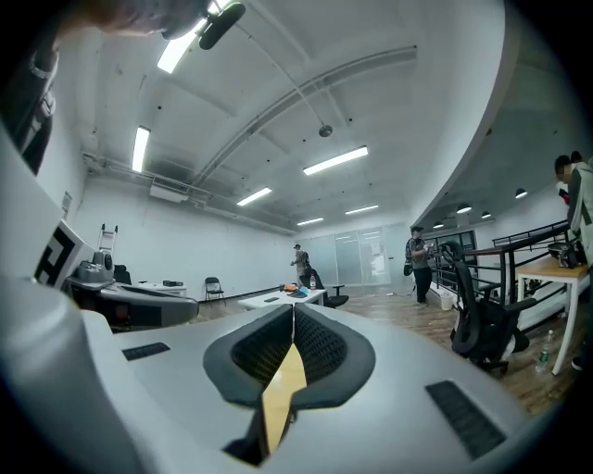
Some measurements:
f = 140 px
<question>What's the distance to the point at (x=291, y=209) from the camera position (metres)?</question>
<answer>6.931 m</answer>
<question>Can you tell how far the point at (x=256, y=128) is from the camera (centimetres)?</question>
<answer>214.7 cm</answer>
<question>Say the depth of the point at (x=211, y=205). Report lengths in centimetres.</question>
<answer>392.8 cm</answer>
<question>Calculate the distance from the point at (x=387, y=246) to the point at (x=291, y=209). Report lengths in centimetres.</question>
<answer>471.5 cm</answer>
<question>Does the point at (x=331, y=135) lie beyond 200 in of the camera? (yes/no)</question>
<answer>no</answer>
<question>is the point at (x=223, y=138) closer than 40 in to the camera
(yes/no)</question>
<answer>no</answer>
